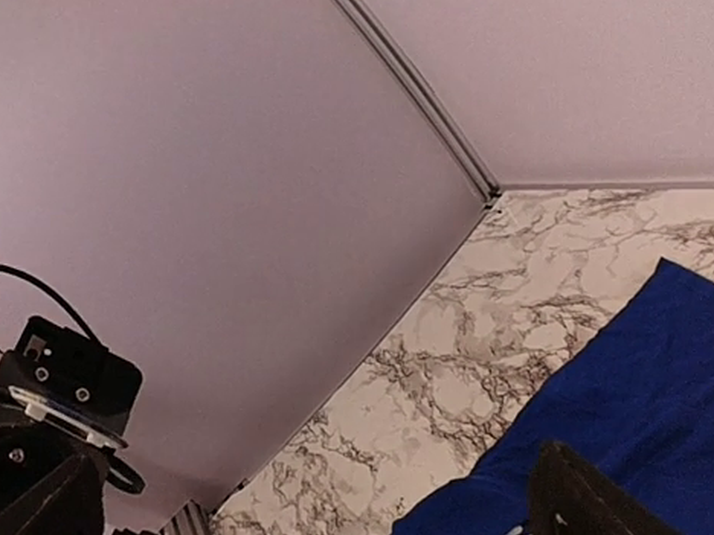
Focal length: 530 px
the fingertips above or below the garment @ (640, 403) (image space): Below.
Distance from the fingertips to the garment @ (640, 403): 41 centimetres.
